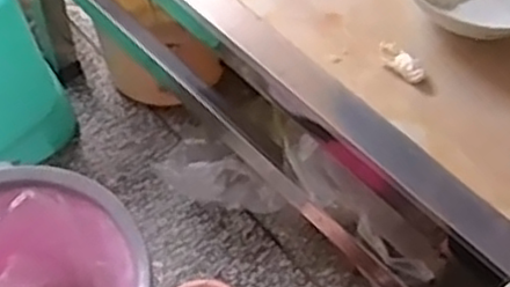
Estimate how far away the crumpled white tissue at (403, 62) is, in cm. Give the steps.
Edge pixels: (379, 48), (425, 80)
Actual span ~ 4.9 cm
Apparent span = sqrt((425 - 379)**2 + (80 - 48)**2) = 56 px
Focal length ~ 750 px
Depth = focal length * actual span / apparent span = 750 * 4.9 / 56 = 65.6 cm
